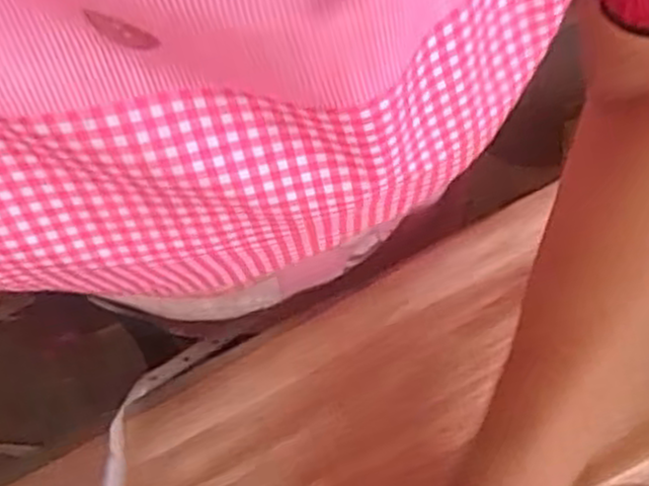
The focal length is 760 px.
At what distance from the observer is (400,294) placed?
48.5 cm

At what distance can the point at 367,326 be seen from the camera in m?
0.481

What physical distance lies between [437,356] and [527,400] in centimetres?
12.9

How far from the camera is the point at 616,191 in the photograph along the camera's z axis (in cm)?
31.5

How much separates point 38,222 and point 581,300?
0.213m

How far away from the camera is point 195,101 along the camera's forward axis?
0.225m

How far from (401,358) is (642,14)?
10.22 inches

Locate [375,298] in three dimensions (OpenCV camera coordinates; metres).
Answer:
(0.034, 0.037, 0.488)

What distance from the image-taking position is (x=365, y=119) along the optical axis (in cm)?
21.7

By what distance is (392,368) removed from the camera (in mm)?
465

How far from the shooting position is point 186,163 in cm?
23.1

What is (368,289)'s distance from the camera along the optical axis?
492mm

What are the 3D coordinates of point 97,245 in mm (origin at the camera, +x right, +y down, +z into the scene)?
(-71, 3, 262)

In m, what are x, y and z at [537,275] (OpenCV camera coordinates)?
(0.103, 0.016, 0.356)

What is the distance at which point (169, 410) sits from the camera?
47.7 cm

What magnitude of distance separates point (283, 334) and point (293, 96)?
0.294m
